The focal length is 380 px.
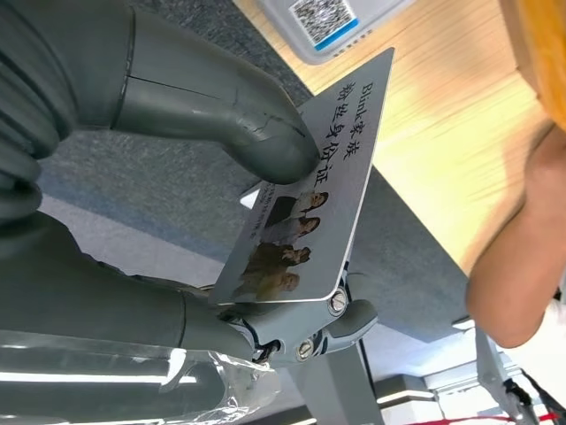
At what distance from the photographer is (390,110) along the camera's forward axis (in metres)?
0.27

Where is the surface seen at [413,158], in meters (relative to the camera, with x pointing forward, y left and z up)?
(0.316, -0.110, 0.045)

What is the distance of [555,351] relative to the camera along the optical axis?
1.709ft

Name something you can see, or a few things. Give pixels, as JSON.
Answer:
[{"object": "ID card", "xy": [314, 195]}]

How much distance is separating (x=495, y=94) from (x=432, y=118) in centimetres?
4.7

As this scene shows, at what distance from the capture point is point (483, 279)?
472 millimetres

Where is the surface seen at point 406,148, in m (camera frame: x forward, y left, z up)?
(0.306, -0.100, 0.052)

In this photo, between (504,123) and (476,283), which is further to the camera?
(476,283)

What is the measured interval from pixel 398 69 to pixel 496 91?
3.30 inches

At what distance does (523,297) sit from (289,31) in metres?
0.43

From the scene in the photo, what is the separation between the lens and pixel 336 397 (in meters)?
0.96

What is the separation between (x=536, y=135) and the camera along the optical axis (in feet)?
1.02

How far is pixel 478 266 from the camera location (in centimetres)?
47.7

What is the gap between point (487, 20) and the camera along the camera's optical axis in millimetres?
227

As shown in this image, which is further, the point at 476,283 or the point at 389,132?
the point at 476,283

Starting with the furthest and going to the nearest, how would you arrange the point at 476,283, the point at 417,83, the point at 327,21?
1. the point at 476,283
2. the point at 417,83
3. the point at 327,21

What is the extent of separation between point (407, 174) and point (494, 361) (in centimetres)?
344.2

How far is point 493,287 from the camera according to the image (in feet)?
1.51
